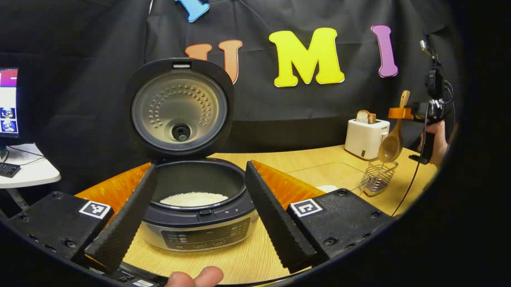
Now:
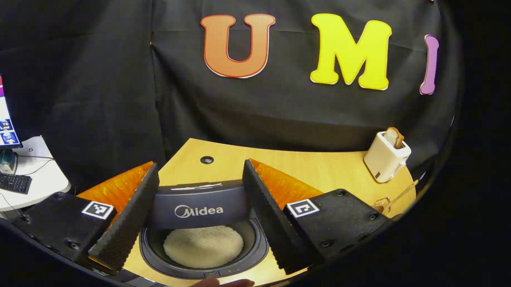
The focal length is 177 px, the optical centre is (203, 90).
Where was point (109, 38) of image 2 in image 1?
[109, 61]
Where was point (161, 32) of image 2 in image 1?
[152, 60]
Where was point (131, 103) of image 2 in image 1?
[124, 119]
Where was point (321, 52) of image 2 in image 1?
[280, 62]
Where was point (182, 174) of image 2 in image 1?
hidden
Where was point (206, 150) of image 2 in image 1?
hidden
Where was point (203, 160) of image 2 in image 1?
hidden
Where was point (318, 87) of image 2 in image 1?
[283, 90]
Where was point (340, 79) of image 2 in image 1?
[299, 80]
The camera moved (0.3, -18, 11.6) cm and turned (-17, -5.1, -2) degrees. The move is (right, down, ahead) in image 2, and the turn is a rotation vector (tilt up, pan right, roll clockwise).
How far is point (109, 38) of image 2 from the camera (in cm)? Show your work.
Same point in image 1: (109, 61)
Lens distortion: too large to triangulate
Depth ≈ 70.8 cm
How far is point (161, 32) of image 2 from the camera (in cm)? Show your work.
Same point in image 1: (152, 60)
Lens distortion: too large to triangulate
Depth ≈ 80.4 cm
